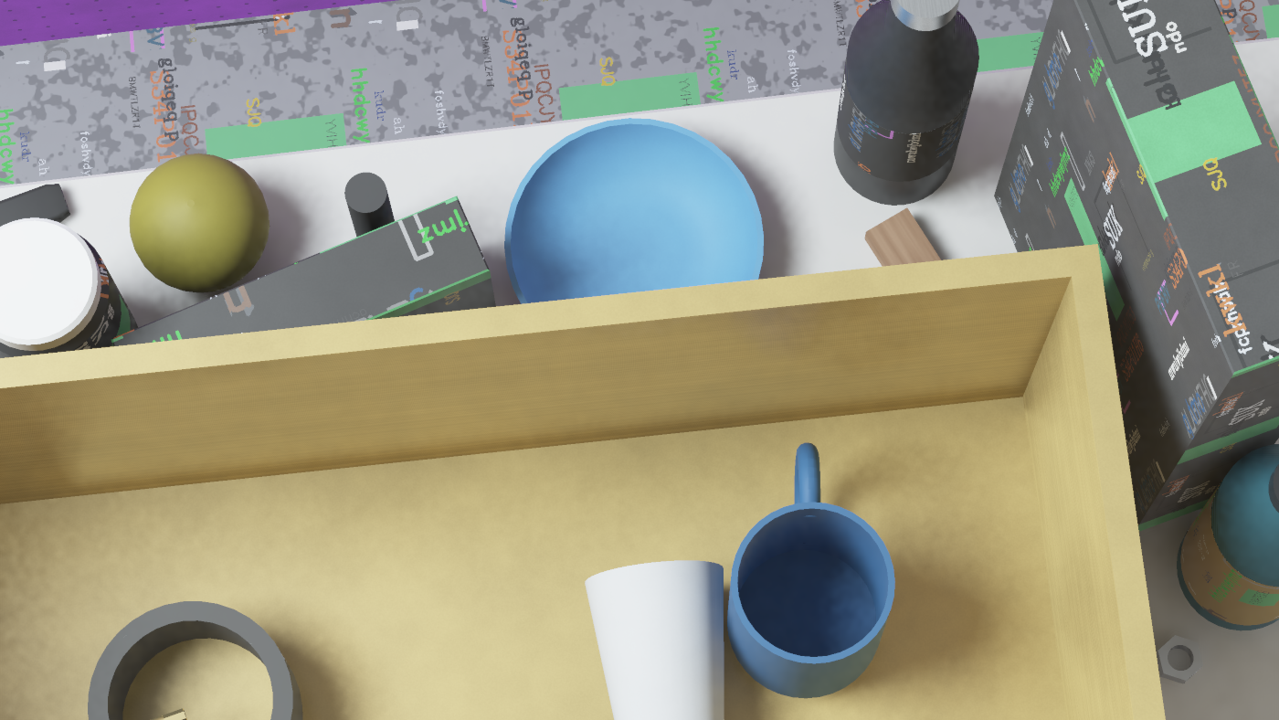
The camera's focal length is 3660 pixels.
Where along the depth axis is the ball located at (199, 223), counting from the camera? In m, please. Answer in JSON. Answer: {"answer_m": 1.72}
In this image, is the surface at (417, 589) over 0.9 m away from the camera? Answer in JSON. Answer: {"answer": true}
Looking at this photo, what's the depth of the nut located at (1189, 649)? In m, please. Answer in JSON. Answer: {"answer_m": 1.73}
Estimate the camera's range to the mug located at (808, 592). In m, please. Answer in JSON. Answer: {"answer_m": 1.73}
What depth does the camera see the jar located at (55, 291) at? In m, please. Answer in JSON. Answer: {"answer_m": 1.64}
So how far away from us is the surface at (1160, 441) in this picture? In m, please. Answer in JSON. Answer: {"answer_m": 1.62}
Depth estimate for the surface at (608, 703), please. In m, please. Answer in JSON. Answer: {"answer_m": 1.73}
